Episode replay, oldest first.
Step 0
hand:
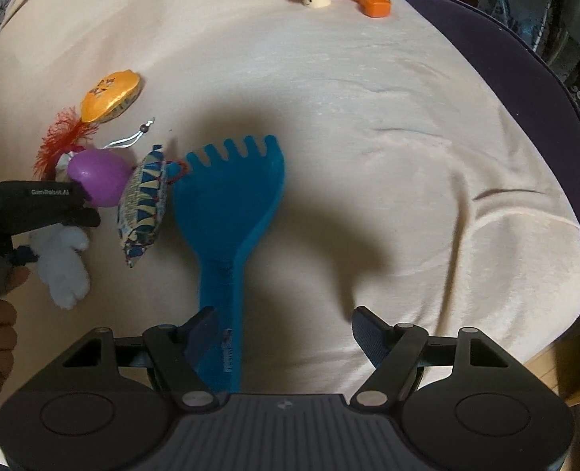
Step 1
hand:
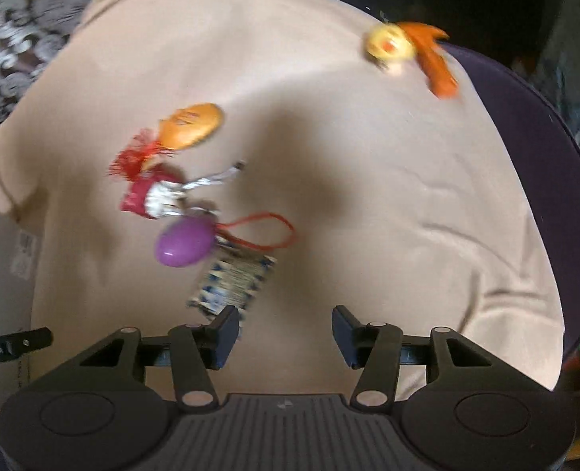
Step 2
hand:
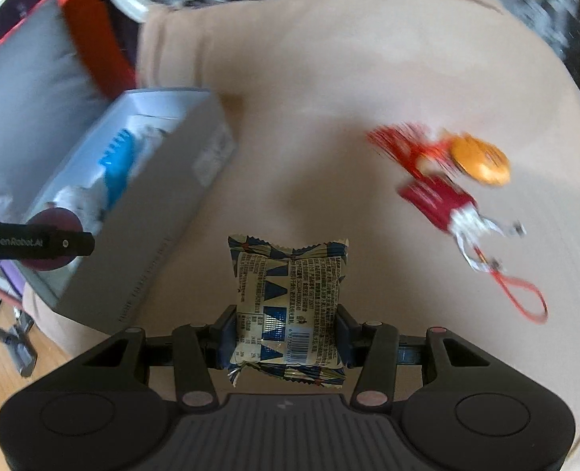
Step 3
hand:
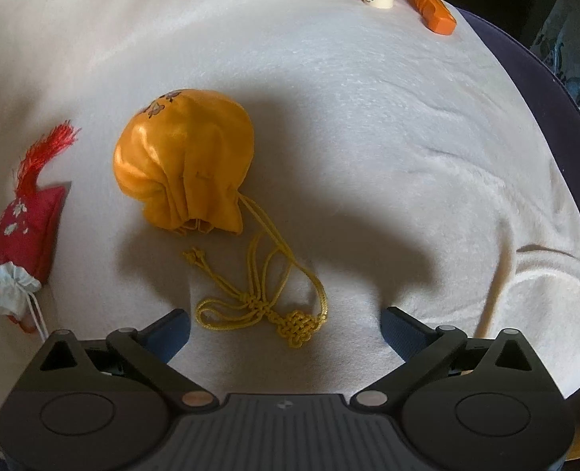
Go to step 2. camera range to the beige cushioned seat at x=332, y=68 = 405 mm
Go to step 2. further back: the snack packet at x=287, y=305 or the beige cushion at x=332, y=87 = the beige cushion
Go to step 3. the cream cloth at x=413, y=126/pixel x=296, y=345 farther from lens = the cream cloth at x=413, y=126
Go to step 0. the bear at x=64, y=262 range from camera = 221 mm
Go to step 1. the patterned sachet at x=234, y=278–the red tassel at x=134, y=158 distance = 259 mm
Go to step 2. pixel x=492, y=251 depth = 299 mm
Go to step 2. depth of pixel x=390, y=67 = 377 mm
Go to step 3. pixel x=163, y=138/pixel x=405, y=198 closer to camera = pixel x=163, y=138
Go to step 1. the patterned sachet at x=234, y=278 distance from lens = 268 mm
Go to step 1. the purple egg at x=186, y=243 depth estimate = 269 mm
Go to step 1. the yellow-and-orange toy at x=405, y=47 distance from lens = 292 mm
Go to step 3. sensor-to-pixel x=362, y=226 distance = 157 mm
